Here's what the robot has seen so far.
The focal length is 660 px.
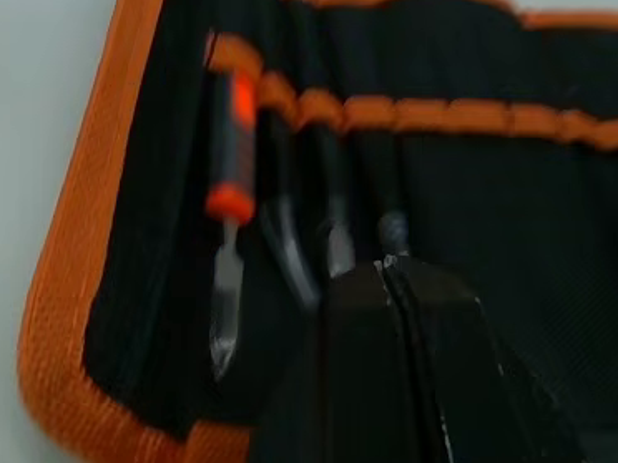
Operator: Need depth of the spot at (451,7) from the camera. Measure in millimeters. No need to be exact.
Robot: 211
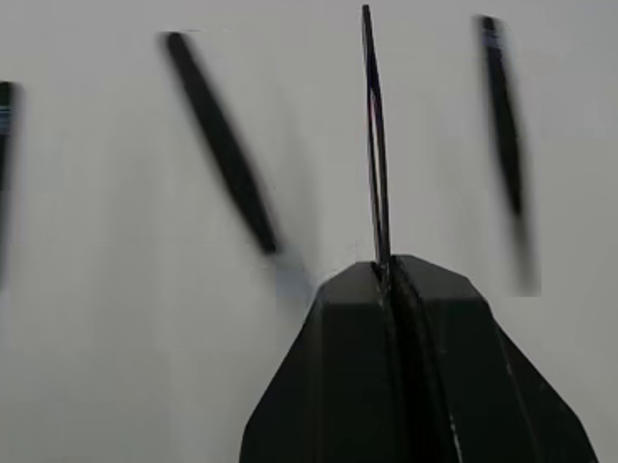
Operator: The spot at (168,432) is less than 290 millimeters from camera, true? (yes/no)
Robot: Yes.
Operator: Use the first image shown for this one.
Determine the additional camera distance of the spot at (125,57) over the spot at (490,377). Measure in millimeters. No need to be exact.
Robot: 68
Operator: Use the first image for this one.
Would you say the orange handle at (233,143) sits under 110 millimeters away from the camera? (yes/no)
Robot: No.
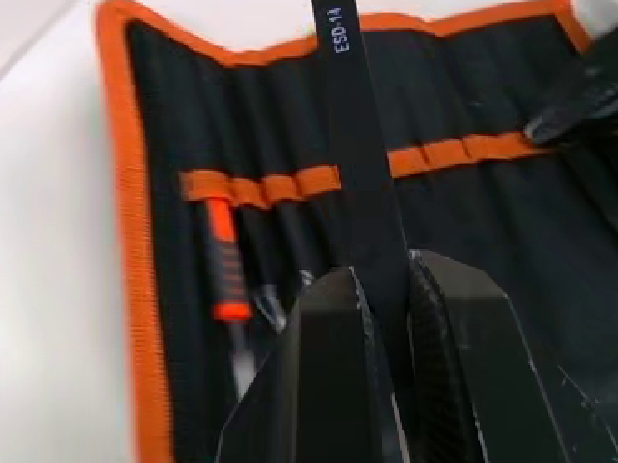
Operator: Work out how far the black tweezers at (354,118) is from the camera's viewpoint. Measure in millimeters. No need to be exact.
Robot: 116
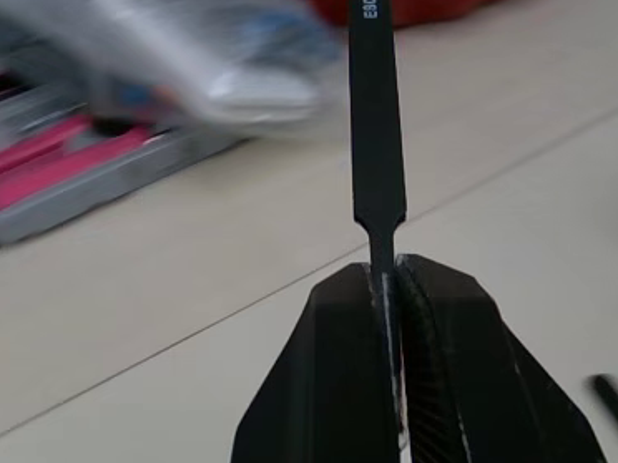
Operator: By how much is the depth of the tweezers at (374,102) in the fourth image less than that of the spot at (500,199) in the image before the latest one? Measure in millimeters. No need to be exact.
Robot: 114
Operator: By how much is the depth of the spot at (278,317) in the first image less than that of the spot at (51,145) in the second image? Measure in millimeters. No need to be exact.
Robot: 35
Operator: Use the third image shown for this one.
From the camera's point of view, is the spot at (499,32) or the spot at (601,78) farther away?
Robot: spot at (499,32)
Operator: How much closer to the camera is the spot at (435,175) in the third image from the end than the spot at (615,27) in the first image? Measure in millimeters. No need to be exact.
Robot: 56
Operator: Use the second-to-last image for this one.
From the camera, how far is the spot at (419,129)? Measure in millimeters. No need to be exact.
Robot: 238
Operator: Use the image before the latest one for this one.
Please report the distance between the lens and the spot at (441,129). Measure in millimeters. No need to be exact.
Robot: 238
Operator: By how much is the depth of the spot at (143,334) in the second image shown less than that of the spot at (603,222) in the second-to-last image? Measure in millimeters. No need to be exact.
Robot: 85
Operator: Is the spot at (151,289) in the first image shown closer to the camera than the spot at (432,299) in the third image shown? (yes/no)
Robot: No.
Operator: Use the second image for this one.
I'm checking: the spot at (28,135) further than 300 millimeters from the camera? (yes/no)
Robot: No.
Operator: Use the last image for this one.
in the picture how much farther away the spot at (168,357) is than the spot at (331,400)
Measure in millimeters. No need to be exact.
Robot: 208
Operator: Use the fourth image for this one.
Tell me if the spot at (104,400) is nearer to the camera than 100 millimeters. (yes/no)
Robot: No.
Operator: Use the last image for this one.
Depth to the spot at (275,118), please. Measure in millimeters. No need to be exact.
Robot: 329
